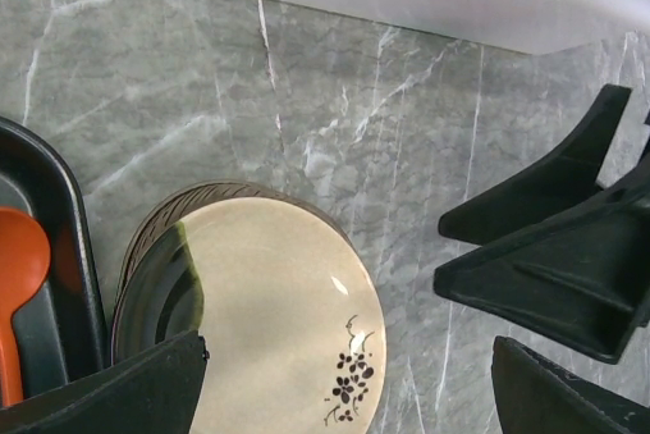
Someone wants to drag the plate located at (256, 273) to the black tray located at (12, 168). Do they drag it right or left in the picture? left
Direction in the image for moving the plate located at (256, 273) to the black tray located at (12, 168)? Answer up or down. up
